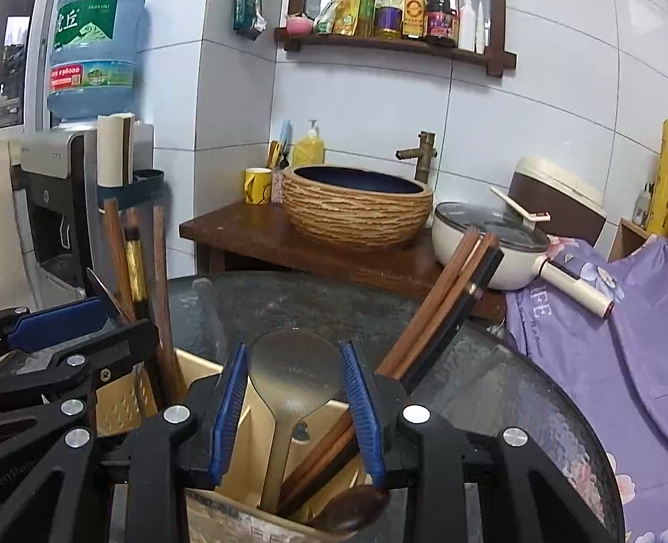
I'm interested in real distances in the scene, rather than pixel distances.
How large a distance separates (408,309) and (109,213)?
50.2cm

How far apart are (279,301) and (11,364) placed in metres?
0.42

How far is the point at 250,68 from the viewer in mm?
892

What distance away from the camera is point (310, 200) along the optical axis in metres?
0.72

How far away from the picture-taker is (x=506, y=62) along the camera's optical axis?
2.536ft

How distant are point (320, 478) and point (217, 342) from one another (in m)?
0.31

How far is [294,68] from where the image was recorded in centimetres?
101.3

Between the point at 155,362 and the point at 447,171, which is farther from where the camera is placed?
the point at 447,171

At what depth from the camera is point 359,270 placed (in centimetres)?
69.0

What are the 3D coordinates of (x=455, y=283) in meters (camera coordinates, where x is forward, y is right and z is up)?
(0.146, 0.054, -0.006)

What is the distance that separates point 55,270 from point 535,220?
4.215 ft

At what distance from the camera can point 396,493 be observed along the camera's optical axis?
0.26 metres

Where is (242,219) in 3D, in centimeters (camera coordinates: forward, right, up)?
(88.9, -24.5, 14.0)

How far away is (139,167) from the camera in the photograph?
800mm

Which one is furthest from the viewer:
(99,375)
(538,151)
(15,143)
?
(538,151)

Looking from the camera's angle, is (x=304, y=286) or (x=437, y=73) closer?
(x=304, y=286)

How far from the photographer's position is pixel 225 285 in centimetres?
56.2

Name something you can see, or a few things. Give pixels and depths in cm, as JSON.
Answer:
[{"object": "beige slotted utensil holder", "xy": [250, 541], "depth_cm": 12.5}, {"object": "dark wooden spoon", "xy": [354, 508], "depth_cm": 8.6}]
